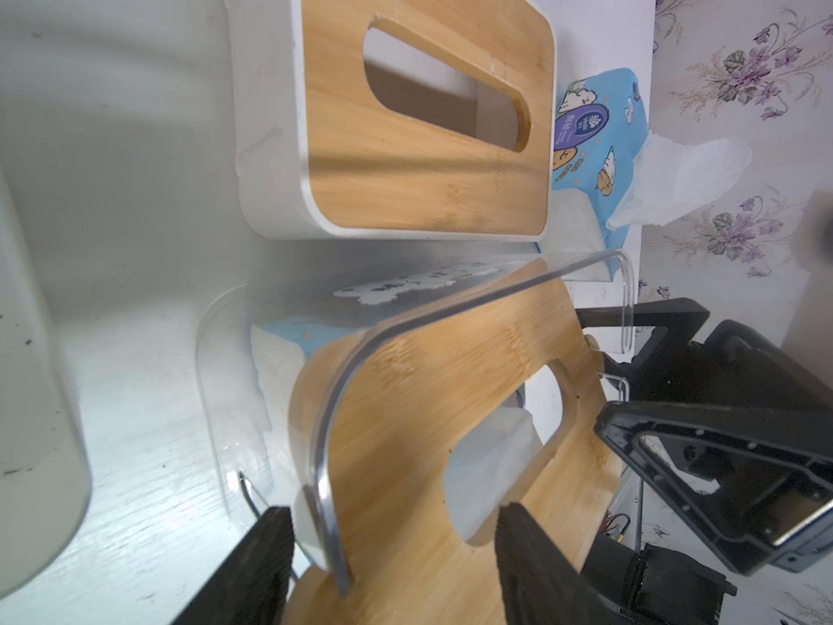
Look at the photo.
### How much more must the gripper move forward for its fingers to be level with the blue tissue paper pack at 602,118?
26.2 cm

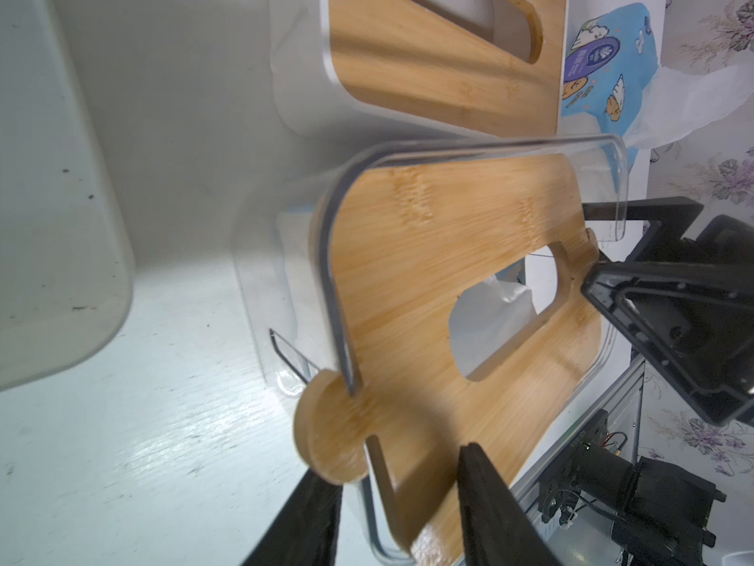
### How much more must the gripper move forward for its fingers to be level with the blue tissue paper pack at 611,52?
25.5 cm

